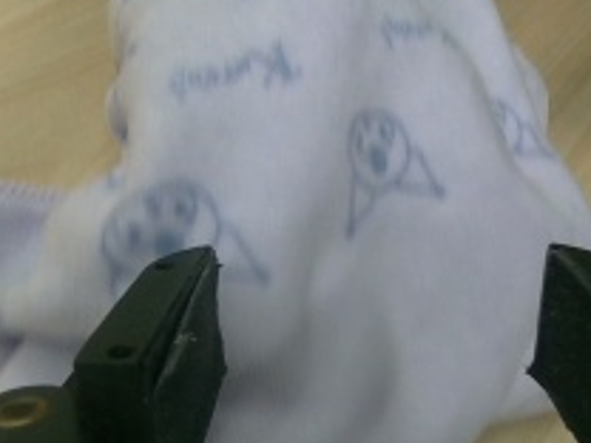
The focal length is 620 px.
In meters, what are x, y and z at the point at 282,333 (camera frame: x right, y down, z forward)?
(-0.002, 0.023, 0.125)

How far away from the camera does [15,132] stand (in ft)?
0.68

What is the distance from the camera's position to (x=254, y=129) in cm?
13.1

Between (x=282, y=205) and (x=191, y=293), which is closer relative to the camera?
(x=191, y=293)

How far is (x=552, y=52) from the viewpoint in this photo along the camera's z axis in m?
0.28

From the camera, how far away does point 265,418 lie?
133 mm

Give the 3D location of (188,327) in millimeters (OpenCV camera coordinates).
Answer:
(-15, 15, 84)

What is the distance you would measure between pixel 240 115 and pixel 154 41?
0.03m

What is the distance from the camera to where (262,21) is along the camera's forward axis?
0.481 ft

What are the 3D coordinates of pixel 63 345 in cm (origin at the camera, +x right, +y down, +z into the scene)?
(-5.6, 3.0, 15.1)

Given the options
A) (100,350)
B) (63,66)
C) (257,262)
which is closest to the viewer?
(100,350)

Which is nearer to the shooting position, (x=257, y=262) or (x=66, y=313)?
(x=257, y=262)

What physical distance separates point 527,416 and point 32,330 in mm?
152

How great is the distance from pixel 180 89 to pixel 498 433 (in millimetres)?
145

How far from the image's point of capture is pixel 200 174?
0.406ft

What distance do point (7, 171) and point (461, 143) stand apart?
0.462 feet

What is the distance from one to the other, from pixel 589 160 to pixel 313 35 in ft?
0.54

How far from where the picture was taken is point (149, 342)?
75mm

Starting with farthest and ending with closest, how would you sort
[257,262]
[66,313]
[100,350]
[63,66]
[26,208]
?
[63,66] > [26,208] > [66,313] > [257,262] > [100,350]

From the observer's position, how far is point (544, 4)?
11.66 inches

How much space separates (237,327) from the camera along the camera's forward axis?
0.12 meters

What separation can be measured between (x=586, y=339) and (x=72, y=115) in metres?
0.18
